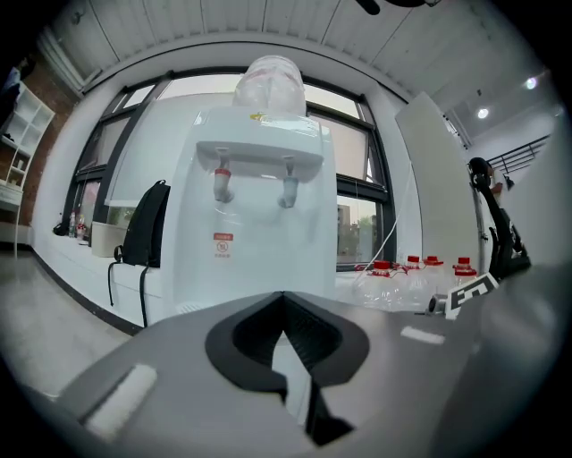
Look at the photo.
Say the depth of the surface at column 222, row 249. Depth: 219 millimetres.
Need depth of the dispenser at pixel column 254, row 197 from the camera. Estimated at 241 millimetres.
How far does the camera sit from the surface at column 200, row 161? Close to 214 millimetres.
